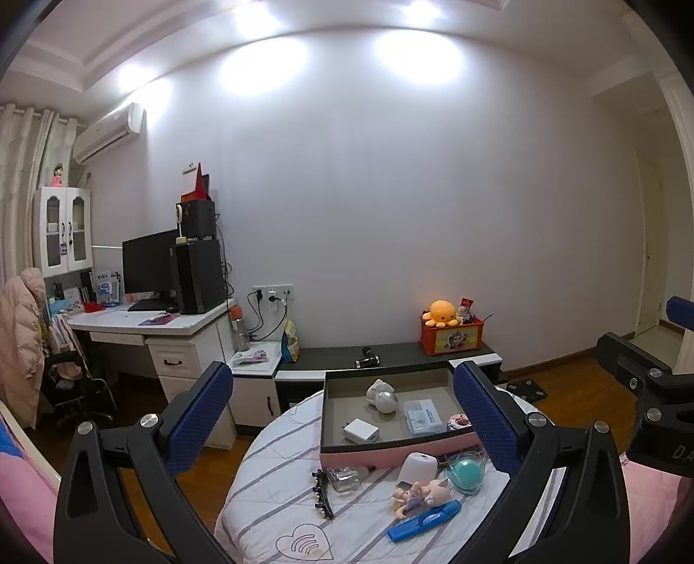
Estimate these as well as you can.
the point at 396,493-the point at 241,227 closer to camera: the point at 396,493
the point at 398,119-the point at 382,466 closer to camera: the point at 382,466
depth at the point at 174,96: 1.3 m
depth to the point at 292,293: 1.5 m
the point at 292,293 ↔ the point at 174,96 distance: 1.8 m
